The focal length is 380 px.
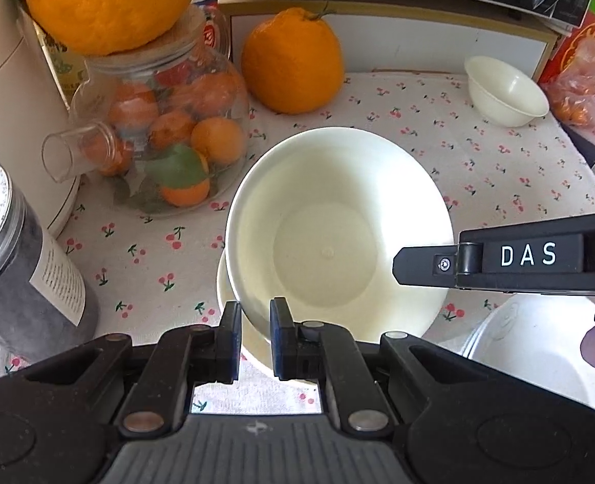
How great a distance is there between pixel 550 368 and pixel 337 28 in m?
0.379

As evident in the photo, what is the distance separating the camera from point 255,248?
0.617 feet

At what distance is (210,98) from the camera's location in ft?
0.811

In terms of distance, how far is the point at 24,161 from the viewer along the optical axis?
0.170 meters

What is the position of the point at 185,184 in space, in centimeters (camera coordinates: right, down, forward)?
(-7.4, -3.8, 24.3)

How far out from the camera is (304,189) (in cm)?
19.8

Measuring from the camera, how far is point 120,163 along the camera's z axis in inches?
8.97

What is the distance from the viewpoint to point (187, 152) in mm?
235

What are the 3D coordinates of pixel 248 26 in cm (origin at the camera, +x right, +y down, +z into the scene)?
(-4.6, -22.1, 34.6)

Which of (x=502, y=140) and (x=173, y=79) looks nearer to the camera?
(x=173, y=79)

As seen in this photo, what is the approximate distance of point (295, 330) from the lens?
11.2 centimetres

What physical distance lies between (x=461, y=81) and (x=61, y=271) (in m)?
0.468

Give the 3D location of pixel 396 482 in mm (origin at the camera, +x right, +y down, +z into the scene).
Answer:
(16, 36, 47)

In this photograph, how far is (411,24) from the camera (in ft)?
1.237

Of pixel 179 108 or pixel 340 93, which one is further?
pixel 340 93

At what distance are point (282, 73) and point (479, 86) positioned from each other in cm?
21.4

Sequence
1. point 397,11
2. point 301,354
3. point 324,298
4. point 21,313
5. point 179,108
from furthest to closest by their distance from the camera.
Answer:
point 397,11
point 179,108
point 324,298
point 21,313
point 301,354

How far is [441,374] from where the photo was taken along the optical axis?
83mm

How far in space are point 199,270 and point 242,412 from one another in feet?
0.313

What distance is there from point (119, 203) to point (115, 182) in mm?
18

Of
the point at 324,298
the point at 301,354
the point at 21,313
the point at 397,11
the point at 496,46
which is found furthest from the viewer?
the point at 496,46

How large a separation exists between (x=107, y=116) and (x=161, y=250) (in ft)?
0.317

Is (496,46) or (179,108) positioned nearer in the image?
(179,108)
